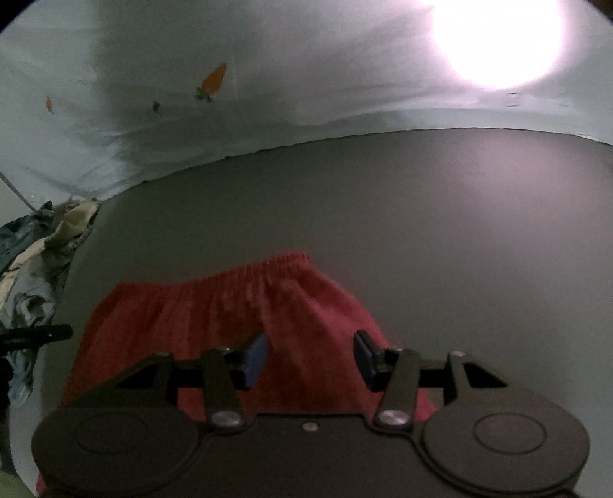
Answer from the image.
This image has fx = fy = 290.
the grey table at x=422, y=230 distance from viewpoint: 271 mm
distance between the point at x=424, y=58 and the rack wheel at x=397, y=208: No rack wheel in view
